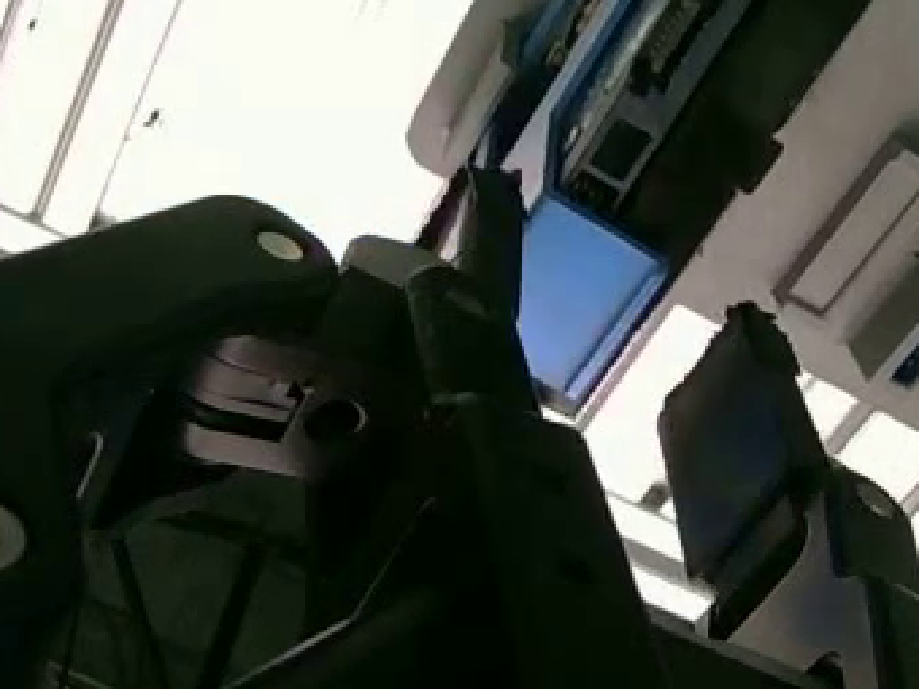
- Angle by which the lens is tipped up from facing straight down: 29°
